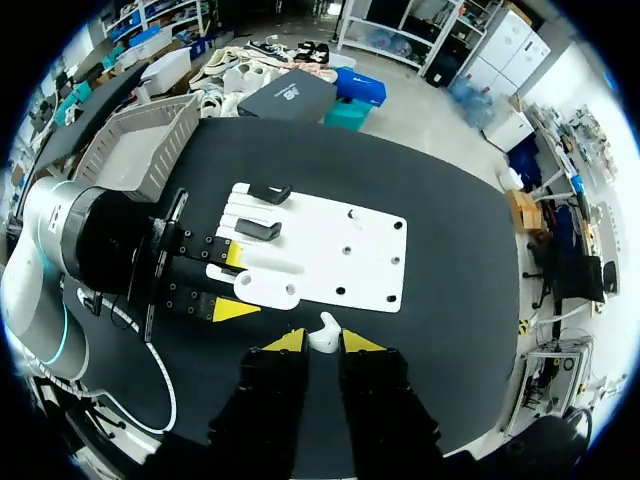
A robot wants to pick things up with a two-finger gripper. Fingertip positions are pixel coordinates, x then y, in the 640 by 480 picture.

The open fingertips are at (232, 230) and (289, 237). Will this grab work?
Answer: Yes

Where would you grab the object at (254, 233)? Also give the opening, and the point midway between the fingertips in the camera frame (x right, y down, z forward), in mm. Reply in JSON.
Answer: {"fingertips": [[233, 228], [287, 236]], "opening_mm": 83, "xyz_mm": [-93, -27, 294]}

